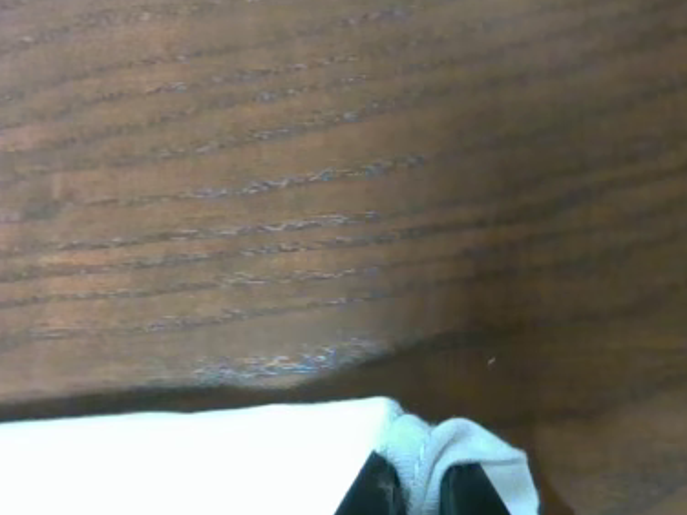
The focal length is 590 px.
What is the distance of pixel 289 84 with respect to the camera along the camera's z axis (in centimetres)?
13.5

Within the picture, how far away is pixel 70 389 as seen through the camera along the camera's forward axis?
0.143 m

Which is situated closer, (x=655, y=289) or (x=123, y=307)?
(x=655, y=289)

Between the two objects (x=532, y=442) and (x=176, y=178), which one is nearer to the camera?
(x=532, y=442)

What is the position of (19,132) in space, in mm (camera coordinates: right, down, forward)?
(-76, -29, 151)

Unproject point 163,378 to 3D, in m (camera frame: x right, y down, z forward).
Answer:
(-0.039, 0.027, 0.137)

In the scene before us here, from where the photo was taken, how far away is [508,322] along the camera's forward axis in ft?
0.392

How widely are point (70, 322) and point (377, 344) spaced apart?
72 millimetres

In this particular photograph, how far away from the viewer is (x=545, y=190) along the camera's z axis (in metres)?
0.120

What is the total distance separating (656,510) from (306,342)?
8.0 cm

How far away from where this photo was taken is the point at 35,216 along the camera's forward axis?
0.487 ft

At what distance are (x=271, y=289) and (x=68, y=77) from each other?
71mm

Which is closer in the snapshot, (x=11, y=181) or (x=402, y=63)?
(x=402, y=63)

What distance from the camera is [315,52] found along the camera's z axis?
134 mm

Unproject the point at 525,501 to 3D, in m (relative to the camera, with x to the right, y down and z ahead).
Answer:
(0.037, 0.049, 0.115)

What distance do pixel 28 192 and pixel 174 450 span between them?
0.070 metres

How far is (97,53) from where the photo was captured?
0.485 feet

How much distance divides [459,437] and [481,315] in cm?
2.5

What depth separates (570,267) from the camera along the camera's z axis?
11.7 cm

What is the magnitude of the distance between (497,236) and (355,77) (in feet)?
0.154

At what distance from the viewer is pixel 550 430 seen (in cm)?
11.6
